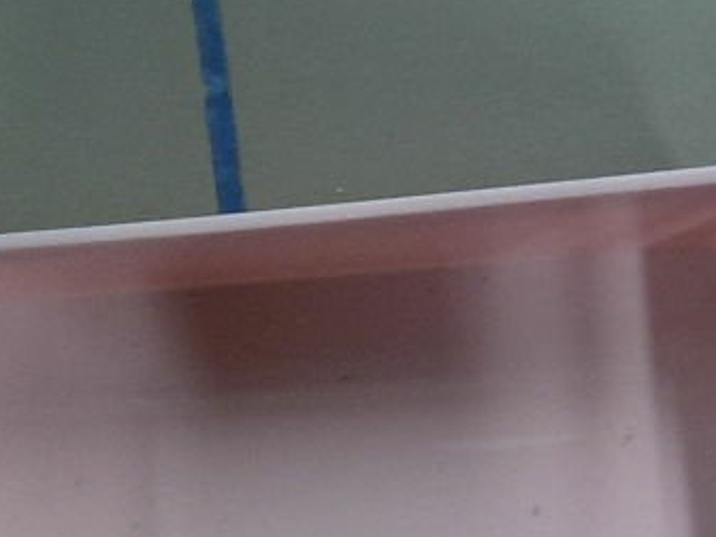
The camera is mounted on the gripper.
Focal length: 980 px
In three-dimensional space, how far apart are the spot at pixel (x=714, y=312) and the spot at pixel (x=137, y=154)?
~8.2 inches
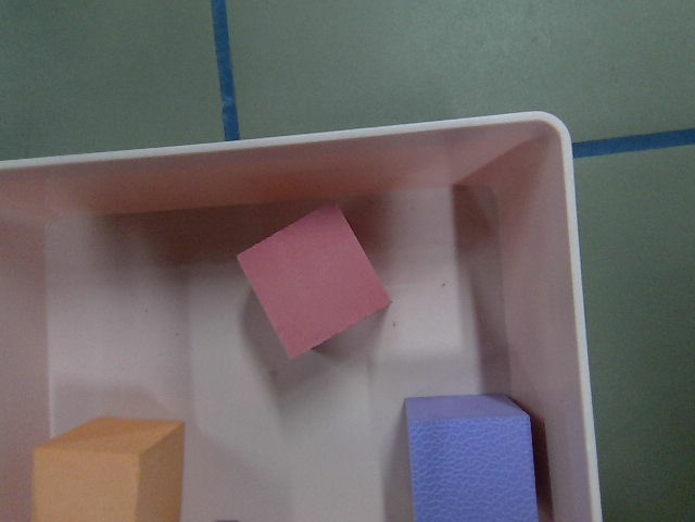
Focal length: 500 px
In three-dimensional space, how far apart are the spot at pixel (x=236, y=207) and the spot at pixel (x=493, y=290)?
~6.9 inches
